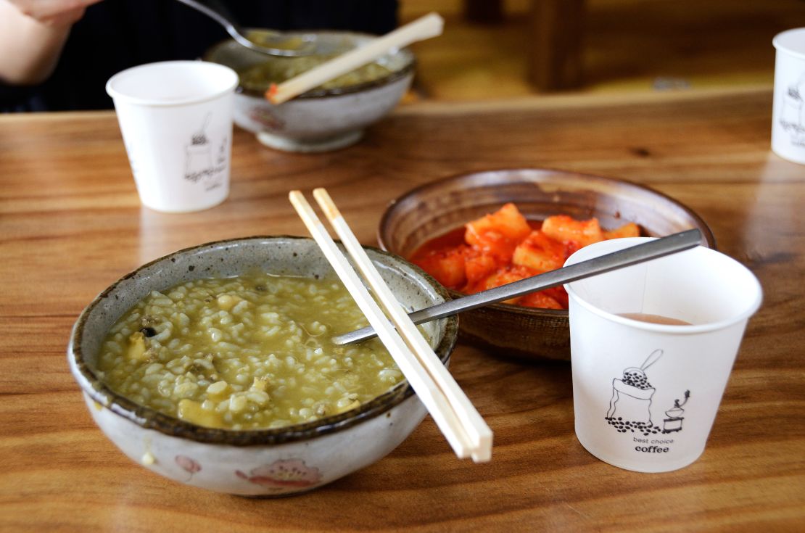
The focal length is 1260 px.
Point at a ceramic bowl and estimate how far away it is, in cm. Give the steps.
Position in the image: (267, 446)
Endpoints: (74, 375), (444, 362)
Apparent size = sqrt((444 - 74)^2 + (375 - 362)^2) = 370 px
Physical size: about 13.1 cm
Depth = focal length * physical size / apparent size = 1260 * 13.1 / 370 = 44.6 cm
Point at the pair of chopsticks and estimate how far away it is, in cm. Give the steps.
Position in the image: (399, 338)
Endpoints: (298, 191), (486, 459)
Apparent size = sqrt((486 - 298)^2 + (459 - 191)^2) = 327 px
Physical size: about 11.9 cm
Depth = focal length * physical size / apparent size = 1260 * 11.9 / 327 = 45.9 cm
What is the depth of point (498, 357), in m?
0.561
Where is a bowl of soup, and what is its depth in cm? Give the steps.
Position in the image: (248, 368)
Endpoints: (67, 358), (447, 362)
Apparent size = sqrt((447 - 67)^2 + (362 - 358)^2) = 380 px
Physical size: about 14.6 cm
Depth = focal length * physical size / apparent size = 1260 * 14.6 / 380 = 48.4 cm
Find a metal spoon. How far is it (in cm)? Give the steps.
Position in the image: (547, 281)
Endpoints: (331, 339), (699, 236)
Apparent size = sqrt((699 - 331)^2 + (339 - 236)^2) = 382 px
Physical size: about 14.1 cm
Depth = focal length * physical size / apparent size = 1260 * 14.1 / 382 = 46.5 cm
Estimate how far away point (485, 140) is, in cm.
81.3
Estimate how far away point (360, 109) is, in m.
0.768
